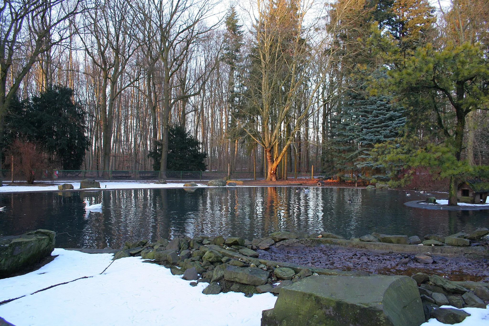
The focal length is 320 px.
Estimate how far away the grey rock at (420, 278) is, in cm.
433.6
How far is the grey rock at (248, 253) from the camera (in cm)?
594.9
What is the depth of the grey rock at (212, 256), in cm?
532.8
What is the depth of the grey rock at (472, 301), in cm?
368.0
